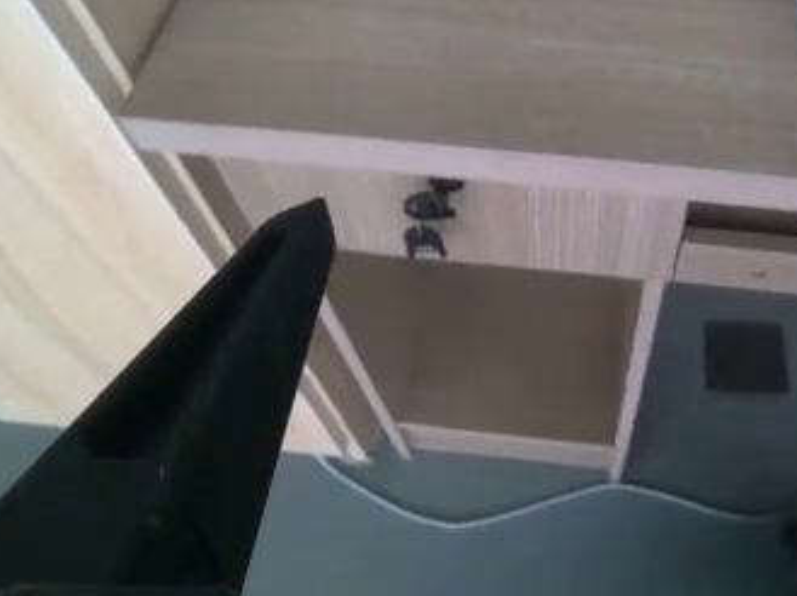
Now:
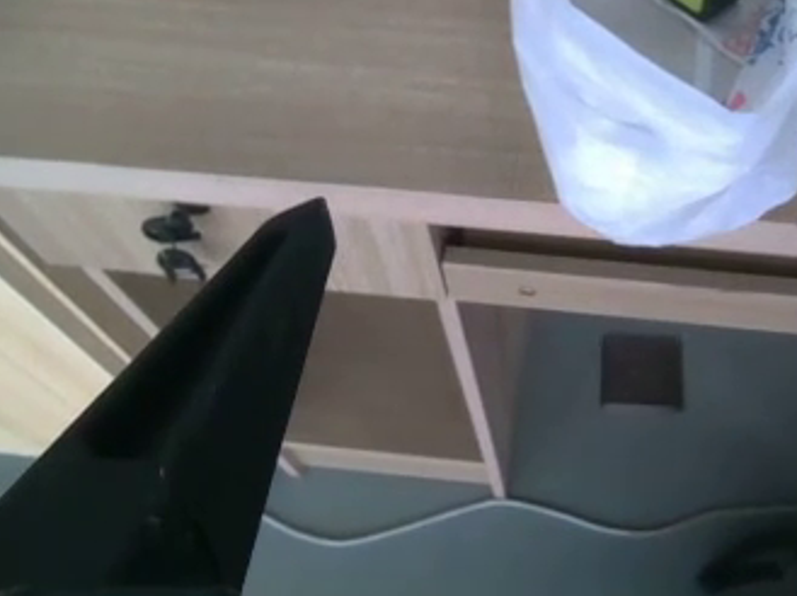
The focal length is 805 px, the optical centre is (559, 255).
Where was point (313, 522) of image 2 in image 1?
[432, 504]
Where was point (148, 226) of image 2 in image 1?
[410, 203]
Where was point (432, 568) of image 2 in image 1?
[550, 550]
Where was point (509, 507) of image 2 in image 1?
[623, 491]
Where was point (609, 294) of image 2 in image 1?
out of view
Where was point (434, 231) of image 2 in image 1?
[689, 210]
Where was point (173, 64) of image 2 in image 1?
[434, 39]
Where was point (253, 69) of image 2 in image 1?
[516, 45]
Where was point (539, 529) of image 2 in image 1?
[654, 512]
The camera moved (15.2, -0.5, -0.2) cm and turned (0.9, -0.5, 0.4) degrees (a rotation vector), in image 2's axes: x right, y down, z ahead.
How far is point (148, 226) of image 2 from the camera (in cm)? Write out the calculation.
Match in image 1: (410, 203)
Lens distortion: small
With the camera's turn undone = (410, 203) rotated by (-0.9, 0.5, -0.4) degrees = (417, 217)
Disparity in x = 417 - 148 = 269 px
Pixels from centre = 417 - 559 = -142 px
Depth = (focal length * move right - pixels from centre * move ahead) / disparity = (805 * 15.2 - (-142) * (-0.2)) / 269 = (12236 - 28.4) / 269 = 12207.6 / 269 = 45.4 cm
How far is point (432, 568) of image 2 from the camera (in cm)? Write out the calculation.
Match in image 1: (550, 550)
Lens distortion: small
With the camera's turn undone = (550, 550) rotated by (-0.9, 0.5, -0.4) degrees = (559, 564)
Disparity in x = 559 - 432 = 127 px
Pixels from centre = 559 - 559 = 0 px
Depth = (focal length * move right - pixels from centre * move ahead) / disparity = (805 * 15.2 - 0 * (-0.2)) / 127 = (12236 - 0) / 127 = 12236 / 127 = 96.3 cm
